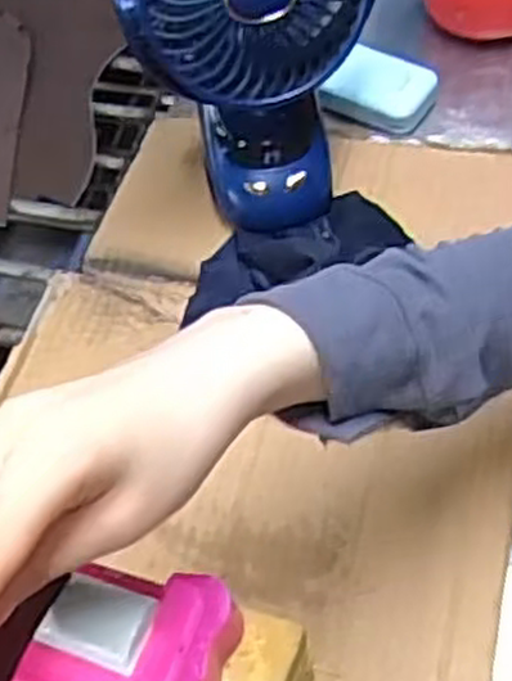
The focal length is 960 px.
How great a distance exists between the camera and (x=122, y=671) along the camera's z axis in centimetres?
37.4

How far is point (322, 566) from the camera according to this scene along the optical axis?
1.712 feet

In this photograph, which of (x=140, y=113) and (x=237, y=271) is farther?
(x=140, y=113)

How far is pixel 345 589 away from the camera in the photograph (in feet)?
1.683

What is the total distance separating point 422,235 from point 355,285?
284 mm

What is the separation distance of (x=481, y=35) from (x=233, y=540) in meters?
0.431

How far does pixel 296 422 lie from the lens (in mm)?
401

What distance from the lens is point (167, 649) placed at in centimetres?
37.7

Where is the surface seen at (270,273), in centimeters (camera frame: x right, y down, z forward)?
(1.0, -4.2, 59.5)

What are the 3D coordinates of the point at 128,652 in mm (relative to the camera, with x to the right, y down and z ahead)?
(-50, 122, 378)

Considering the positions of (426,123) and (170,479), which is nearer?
(170,479)

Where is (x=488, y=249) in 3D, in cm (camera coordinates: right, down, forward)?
(10.4, -4.1, 42.4)

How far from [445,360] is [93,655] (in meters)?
0.184

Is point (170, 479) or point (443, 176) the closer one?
point (170, 479)

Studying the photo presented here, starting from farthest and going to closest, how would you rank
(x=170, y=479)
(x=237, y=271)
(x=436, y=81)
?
(x=436, y=81) → (x=237, y=271) → (x=170, y=479)

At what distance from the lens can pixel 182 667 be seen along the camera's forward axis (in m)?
0.373

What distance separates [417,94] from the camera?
68.2 cm

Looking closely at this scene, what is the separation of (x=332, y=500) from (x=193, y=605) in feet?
0.568

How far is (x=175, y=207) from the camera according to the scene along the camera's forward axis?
66.3 centimetres

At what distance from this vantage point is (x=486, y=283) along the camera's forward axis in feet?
1.330

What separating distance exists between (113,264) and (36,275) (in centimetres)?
7.3

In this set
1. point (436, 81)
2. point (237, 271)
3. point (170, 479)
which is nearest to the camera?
point (170, 479)

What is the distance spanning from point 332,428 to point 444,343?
0.058 m
